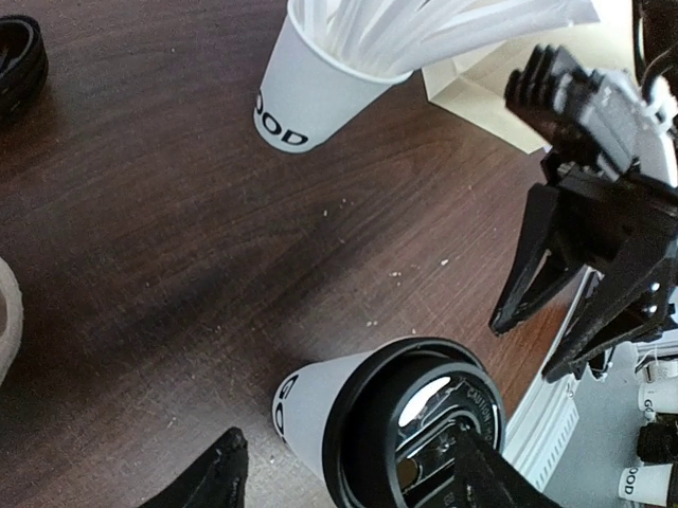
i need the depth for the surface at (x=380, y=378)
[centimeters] 12.7
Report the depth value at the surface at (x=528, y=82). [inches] 3.7
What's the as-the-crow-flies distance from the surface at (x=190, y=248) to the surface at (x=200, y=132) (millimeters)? 89
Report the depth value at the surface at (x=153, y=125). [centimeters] 21.6
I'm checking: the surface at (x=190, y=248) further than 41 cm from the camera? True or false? False
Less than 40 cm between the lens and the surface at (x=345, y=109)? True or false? True
